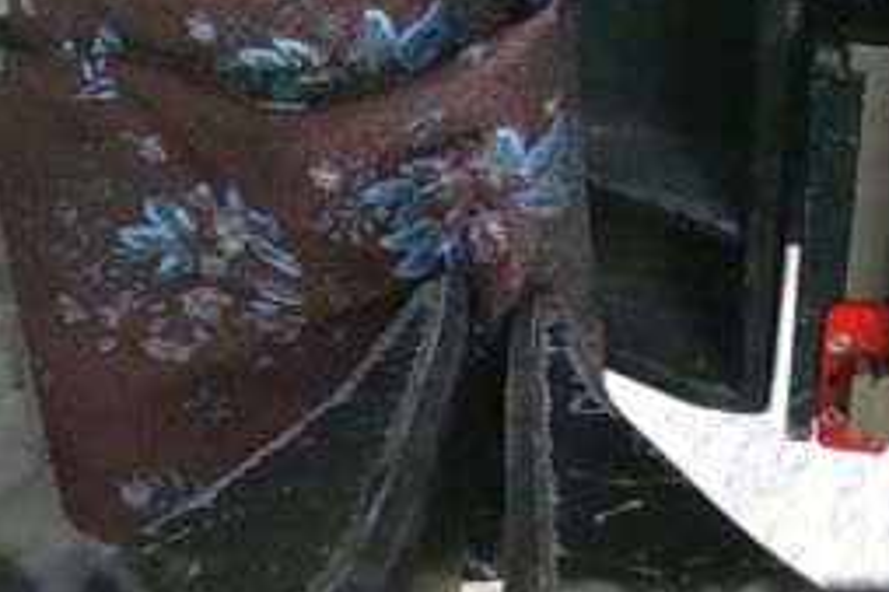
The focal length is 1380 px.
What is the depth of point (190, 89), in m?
0.132
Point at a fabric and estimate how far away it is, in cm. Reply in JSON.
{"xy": [278, 99], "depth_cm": 13.6}
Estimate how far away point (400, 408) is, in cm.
10.6
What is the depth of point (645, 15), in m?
0.147
